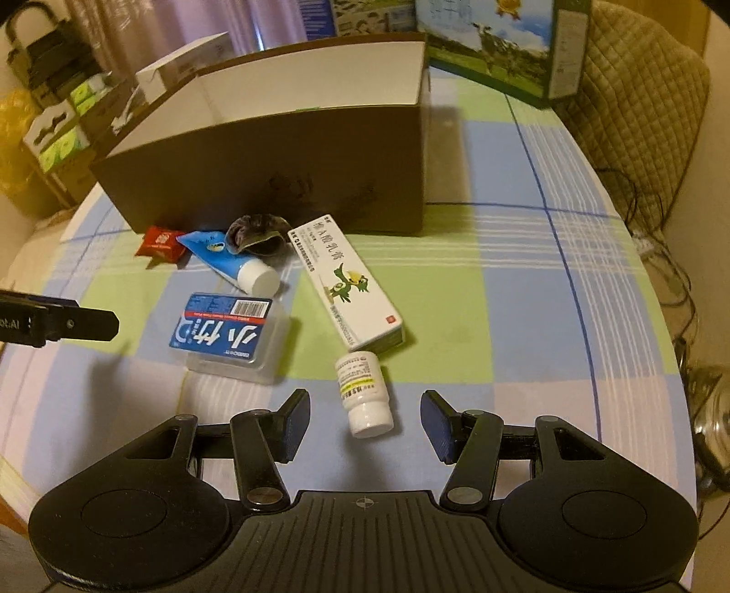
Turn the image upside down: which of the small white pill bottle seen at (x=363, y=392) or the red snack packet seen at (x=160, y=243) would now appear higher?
The small white pill bottle.
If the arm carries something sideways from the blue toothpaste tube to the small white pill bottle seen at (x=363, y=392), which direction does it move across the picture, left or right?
Right.
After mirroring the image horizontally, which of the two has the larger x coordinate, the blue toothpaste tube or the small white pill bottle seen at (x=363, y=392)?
The blue toothpaste tube.
